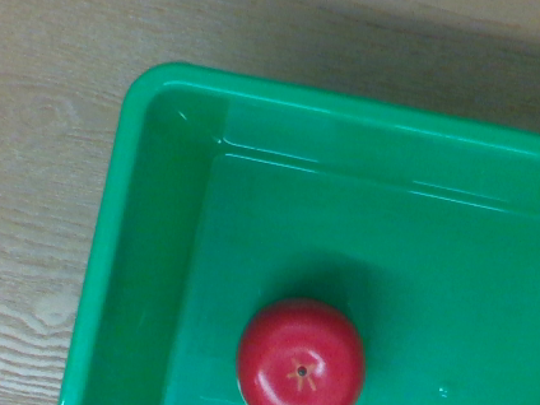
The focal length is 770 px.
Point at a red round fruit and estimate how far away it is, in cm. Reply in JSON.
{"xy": [299, 357], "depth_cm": 42.1}
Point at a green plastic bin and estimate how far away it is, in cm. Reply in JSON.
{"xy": [489, 255], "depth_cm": 48.1}
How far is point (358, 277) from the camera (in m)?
0.486
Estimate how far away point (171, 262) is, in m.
0.456
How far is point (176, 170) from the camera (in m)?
0.422
